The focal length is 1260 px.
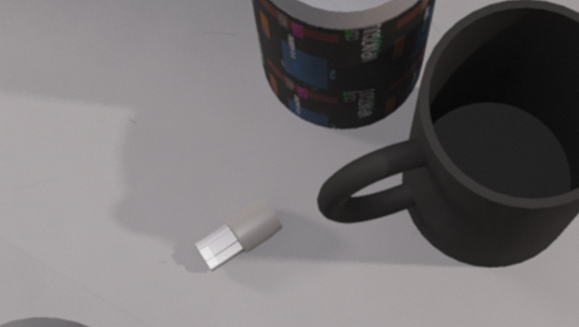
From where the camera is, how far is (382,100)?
0.480 m

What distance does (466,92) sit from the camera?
48.9cm

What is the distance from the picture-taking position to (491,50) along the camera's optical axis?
0.446m

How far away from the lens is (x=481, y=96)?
498 millimetres

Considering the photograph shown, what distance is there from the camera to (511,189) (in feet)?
1.632

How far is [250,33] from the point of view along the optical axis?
1.713 ft

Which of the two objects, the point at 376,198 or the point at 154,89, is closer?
the point at 376,198

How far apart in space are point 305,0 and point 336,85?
6.3cm

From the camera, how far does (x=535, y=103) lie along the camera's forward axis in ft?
1.612

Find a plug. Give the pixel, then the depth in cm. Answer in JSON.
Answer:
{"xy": [239, 234], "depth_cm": 48.7}

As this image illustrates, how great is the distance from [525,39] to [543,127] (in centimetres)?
7.7

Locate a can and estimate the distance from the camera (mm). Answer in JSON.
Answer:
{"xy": [343, 9], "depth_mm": 393}

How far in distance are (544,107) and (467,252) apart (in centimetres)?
6.6

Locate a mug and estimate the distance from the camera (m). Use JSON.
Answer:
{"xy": [506, 131], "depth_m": 0.504}

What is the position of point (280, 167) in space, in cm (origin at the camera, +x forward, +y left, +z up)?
(50.7, 0.4, -0.2)

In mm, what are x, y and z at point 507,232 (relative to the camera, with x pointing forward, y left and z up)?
(428, -74, -24)

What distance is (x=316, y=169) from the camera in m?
0.506

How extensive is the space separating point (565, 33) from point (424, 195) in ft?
0.251
